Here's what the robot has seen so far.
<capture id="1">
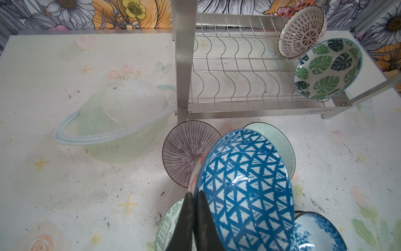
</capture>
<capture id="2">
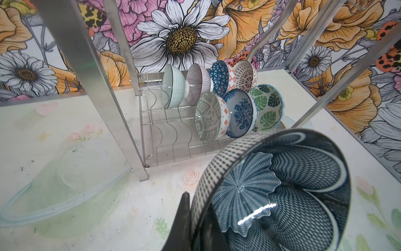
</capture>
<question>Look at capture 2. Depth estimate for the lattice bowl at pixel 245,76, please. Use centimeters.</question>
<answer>43.4 cm.</answer>
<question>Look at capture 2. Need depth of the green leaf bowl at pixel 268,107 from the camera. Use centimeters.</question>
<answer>40.3 cm.</answer>
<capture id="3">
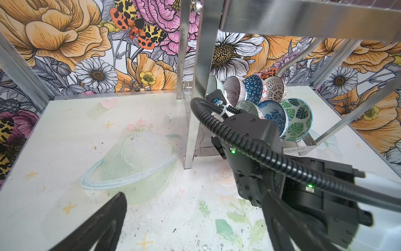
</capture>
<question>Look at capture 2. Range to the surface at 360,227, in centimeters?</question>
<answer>32.2 cm.</answer>
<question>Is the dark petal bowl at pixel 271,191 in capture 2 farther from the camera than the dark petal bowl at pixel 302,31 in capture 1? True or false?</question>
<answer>False.</answer>
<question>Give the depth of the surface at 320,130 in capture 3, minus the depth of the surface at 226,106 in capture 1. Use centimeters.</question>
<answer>18.2 cm.</answer>
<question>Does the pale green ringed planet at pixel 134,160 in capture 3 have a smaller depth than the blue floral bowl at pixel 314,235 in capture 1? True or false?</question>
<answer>False.</answer>
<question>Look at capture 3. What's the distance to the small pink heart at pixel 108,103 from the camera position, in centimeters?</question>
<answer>50.4 cm.</answer>
